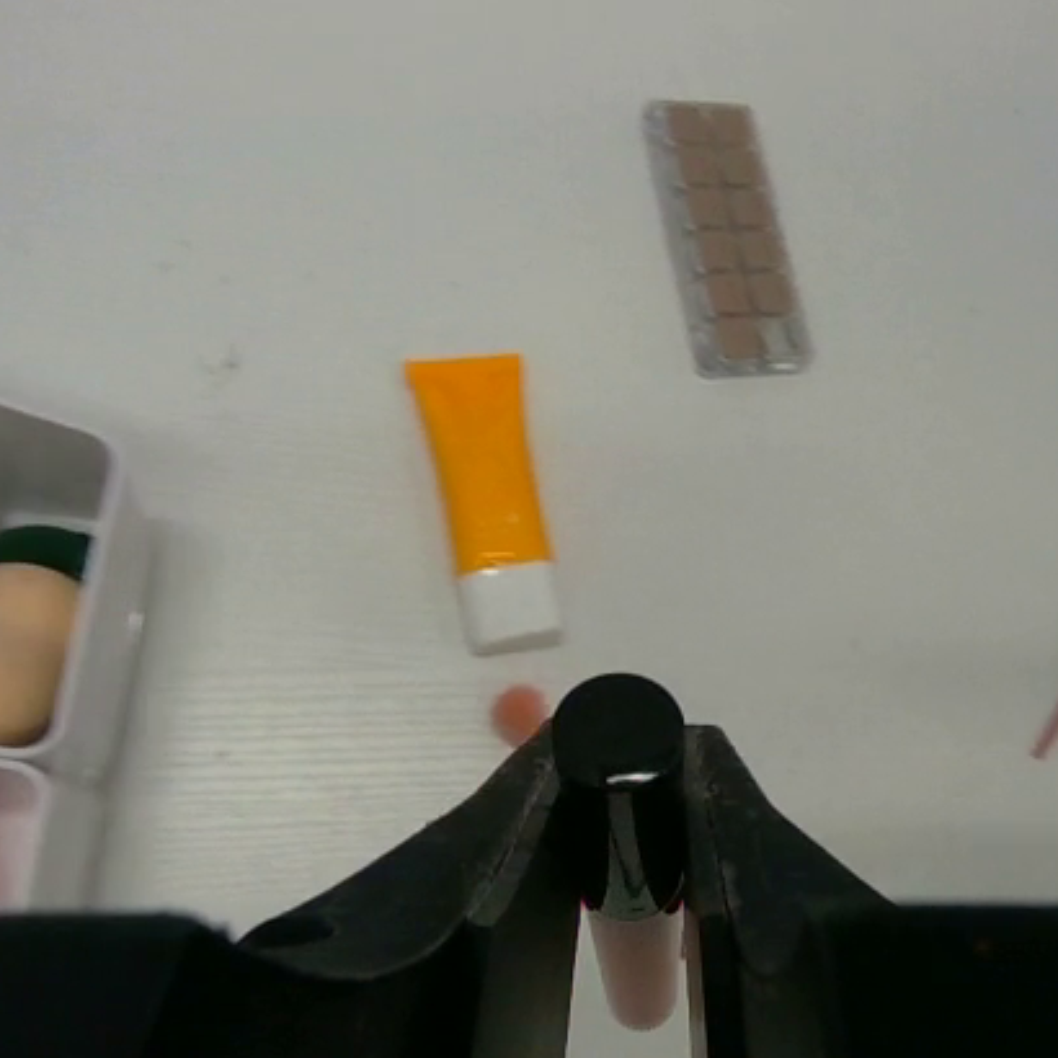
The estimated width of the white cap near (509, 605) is 3 centimeters.
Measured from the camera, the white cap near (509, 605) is 37 centimeters away.
